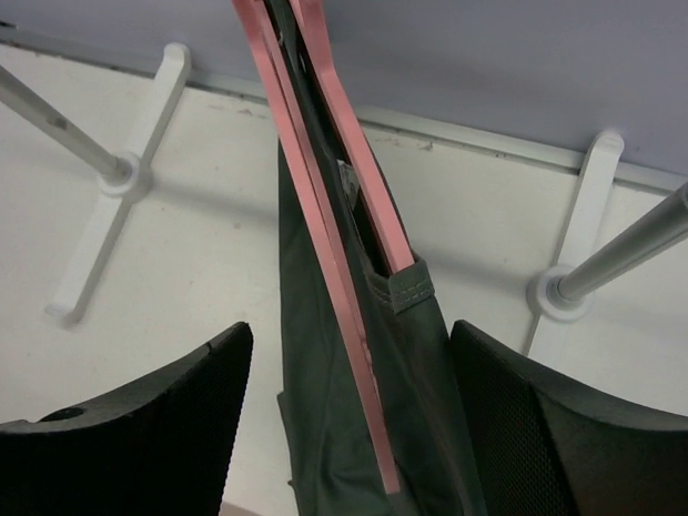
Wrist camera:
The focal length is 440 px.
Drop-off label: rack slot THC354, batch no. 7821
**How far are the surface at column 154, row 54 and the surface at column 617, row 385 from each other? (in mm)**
681 millimeters.

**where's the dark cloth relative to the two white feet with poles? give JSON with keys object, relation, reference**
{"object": "dark cloth", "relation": "between", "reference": "two white feet with poles"}

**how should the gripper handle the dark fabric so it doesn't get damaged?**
pinch gently, don't yank it

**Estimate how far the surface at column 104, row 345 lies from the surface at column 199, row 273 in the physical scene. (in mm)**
133 millimeters.

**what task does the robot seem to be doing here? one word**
hanging

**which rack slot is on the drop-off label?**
THC354

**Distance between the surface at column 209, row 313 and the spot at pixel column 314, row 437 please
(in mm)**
179 millimeters.

